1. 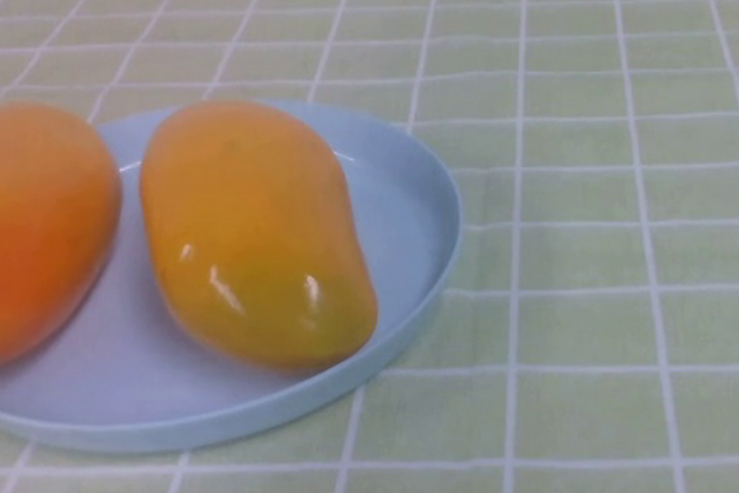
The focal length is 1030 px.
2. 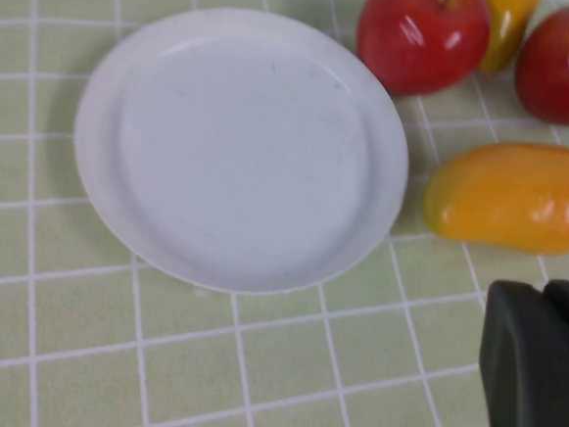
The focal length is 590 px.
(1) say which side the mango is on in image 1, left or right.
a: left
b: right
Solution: a: left
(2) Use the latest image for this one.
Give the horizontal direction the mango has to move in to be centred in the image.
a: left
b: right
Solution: a: left
